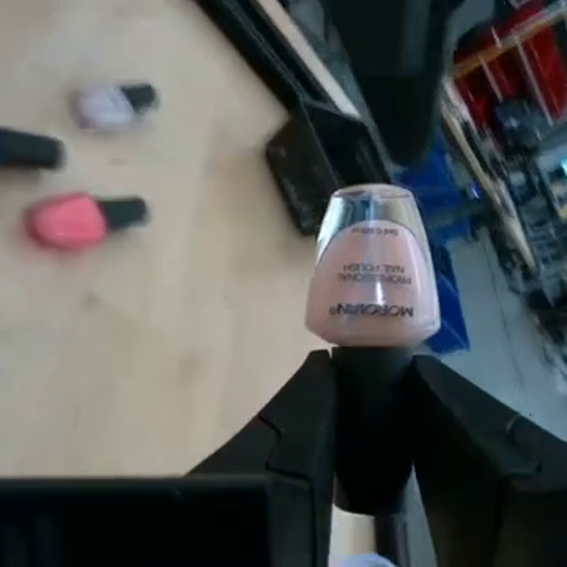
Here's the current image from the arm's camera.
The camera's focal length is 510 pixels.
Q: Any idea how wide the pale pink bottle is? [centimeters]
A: 2.3 cm
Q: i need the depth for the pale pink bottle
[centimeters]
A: 9.5 cm
